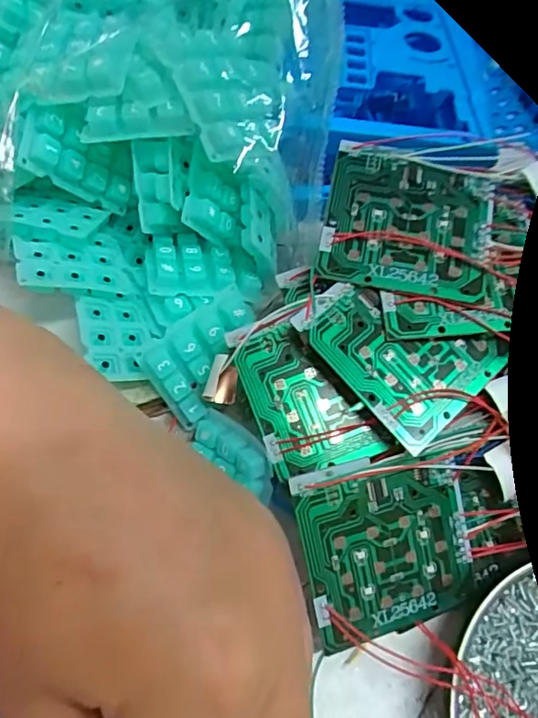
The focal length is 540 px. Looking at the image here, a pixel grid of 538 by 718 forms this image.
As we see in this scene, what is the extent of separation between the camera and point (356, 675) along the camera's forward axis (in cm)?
22.3

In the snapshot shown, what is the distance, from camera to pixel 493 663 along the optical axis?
218mm

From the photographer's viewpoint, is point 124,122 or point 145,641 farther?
point 124,122

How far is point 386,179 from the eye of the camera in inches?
9.76

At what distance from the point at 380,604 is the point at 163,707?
0.134 meters

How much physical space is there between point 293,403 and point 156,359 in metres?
0.065

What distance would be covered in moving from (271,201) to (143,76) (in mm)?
78

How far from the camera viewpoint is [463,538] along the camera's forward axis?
0.750 ft

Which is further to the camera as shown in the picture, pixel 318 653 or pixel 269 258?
pixel 269 258

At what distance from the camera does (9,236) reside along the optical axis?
0.257m

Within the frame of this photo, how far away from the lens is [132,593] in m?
0.112

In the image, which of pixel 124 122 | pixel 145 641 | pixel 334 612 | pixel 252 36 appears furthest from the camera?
pixel 252 36

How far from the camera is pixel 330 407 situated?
23.4 cm

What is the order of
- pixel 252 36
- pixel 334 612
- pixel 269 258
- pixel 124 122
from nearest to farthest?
1. pixel 334 612
2. pixel 124 122
3. pixel 269 258
4. pixel 252 36

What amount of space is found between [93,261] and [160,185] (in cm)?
5.0

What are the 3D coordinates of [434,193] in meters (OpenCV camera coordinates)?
(0.075, -0.075, 0.244)

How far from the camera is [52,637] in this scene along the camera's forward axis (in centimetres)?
10.9

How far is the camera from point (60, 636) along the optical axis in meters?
0.108

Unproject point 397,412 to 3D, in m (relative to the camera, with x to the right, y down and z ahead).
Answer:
(0.052, 0.021, 0.215)

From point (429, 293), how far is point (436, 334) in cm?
1.8

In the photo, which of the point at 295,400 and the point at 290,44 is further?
the point at 290,44

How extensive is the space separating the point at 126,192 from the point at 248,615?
225 mm

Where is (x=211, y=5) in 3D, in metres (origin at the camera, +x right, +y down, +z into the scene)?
(-0.033, -0.206, 0.312)
